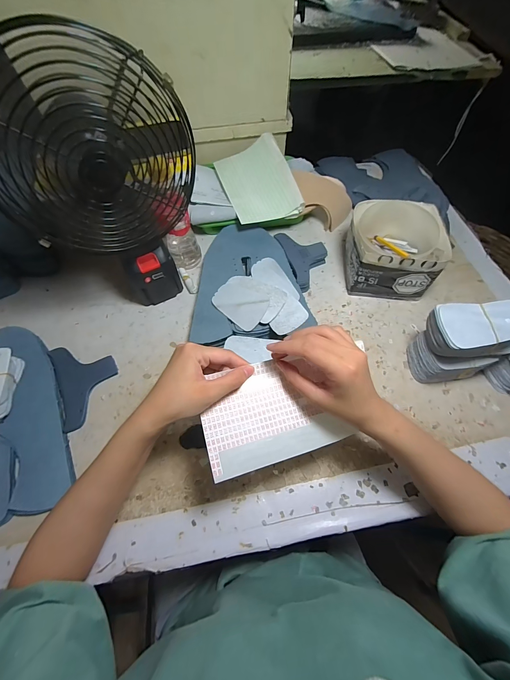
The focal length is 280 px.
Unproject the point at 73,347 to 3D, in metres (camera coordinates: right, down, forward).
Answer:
(-0.302, 0.012, 0.469)

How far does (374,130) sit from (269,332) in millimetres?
1502

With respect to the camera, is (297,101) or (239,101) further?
(297,101)

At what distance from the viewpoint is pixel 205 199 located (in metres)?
0.541

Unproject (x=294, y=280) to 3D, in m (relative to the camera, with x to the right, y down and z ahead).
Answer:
(0.068, -0.103, 0.488)

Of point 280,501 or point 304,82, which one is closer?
point 280,501

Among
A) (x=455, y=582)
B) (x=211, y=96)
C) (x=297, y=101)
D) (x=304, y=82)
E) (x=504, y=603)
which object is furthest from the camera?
(x=297, y=101)

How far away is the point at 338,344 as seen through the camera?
0.916ft

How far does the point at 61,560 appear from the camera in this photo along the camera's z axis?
26.9 centimetres

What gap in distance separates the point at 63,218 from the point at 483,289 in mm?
651

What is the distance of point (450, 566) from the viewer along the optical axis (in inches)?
11.63

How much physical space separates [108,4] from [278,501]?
0.739m

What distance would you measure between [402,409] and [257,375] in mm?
247

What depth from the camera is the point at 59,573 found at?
10.74 inches

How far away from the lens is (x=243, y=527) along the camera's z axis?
1.146 ft

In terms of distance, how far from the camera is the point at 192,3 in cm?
42.4

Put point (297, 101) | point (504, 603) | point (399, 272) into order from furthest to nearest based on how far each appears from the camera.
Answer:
point (297, 101), point (399, 272), point (504, 603)

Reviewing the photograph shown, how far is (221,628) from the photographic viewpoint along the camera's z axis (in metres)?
0.238

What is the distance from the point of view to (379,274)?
1.480ft

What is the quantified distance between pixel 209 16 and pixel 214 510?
2.374ft

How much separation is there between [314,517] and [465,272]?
0.499 m

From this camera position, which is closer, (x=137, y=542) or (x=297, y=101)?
(x=137, y=542)

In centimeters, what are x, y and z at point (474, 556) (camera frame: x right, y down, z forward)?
(22.3, 22.1, 28.7)
